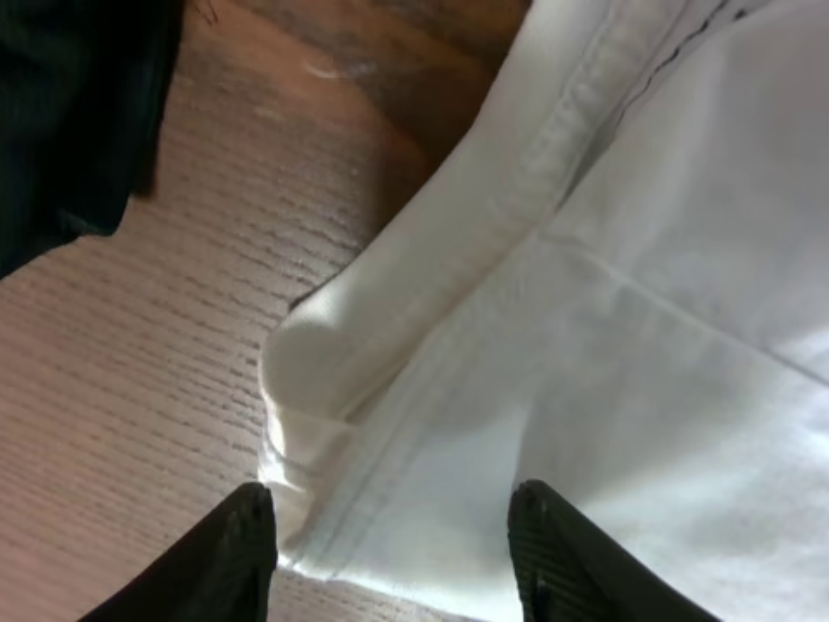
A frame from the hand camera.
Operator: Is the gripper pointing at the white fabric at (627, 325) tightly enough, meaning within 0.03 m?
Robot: No.
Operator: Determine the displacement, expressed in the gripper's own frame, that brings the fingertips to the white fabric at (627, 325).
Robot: 0.043 m to the right, 0.025 m up, 0.020 m forward.
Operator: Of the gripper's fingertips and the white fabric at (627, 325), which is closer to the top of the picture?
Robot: The white fabric at (627, 325).
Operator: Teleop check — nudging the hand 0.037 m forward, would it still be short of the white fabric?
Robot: No.
